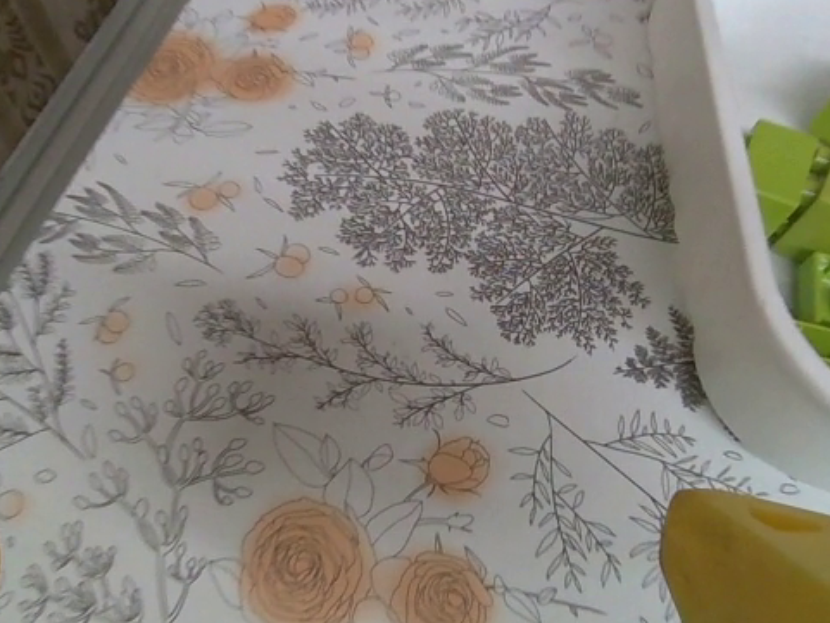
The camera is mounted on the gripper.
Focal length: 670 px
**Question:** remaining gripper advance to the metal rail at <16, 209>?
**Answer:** approx. 8.0 in

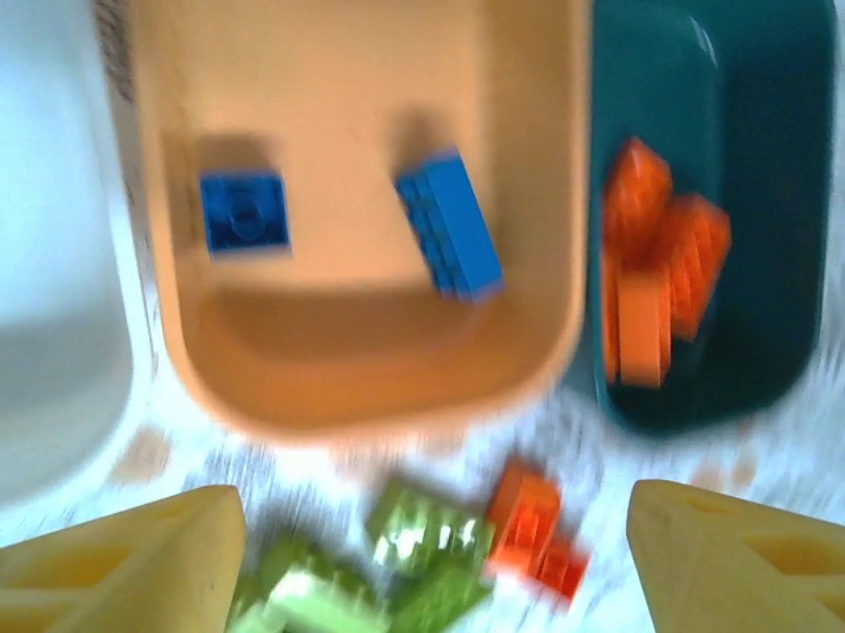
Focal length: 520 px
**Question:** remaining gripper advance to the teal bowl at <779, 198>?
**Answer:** approx. 9.2 in

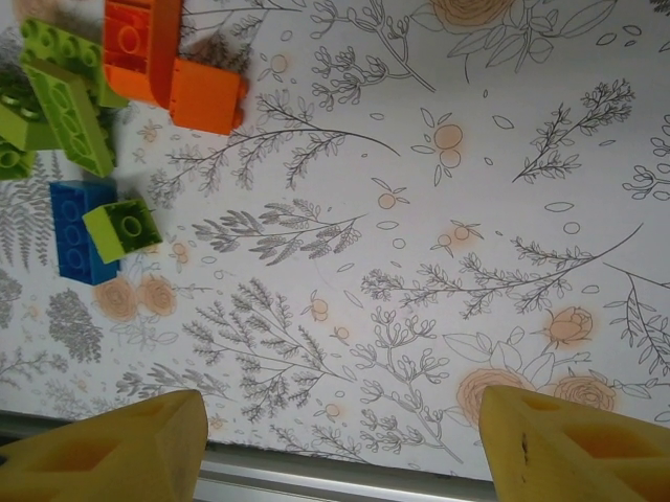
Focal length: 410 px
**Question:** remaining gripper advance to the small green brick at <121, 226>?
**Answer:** approx. 6.3 in

